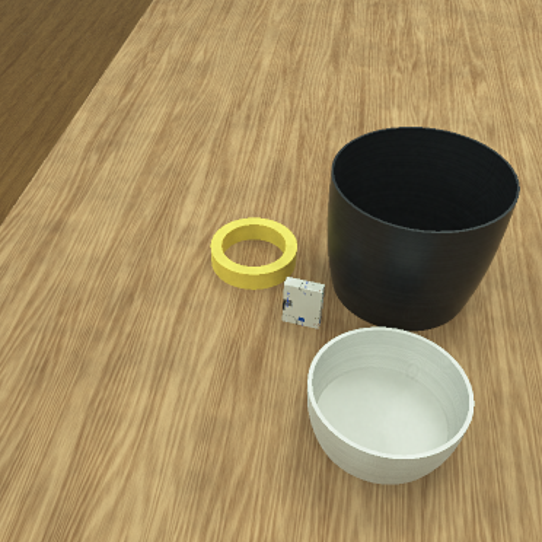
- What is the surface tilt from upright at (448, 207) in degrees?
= 6
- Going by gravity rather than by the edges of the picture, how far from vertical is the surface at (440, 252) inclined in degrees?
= 1
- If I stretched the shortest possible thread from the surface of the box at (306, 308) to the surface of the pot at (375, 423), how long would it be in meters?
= 0.059
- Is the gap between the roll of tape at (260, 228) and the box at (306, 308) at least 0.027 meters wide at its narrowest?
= Yes.
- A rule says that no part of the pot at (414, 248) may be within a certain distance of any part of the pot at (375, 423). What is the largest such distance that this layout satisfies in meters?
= 0.042
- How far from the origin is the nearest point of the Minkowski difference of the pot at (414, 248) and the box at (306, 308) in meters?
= 0.025
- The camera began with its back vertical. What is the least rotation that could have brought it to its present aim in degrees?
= 43
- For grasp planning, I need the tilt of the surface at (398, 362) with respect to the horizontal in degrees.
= 78
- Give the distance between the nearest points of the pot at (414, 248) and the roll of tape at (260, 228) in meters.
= 0.039
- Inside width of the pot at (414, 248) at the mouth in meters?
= 0.174
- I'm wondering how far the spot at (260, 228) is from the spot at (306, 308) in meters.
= 0.152
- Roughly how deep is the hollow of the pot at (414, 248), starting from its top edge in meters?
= 0.140
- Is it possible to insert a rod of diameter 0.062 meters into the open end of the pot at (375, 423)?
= Yes.
